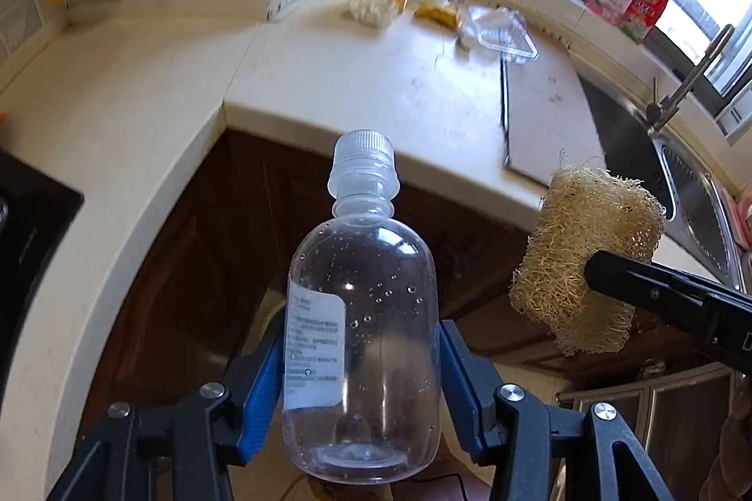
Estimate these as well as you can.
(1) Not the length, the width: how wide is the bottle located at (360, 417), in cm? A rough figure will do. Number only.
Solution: 5
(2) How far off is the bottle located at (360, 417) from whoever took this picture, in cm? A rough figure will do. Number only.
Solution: 9
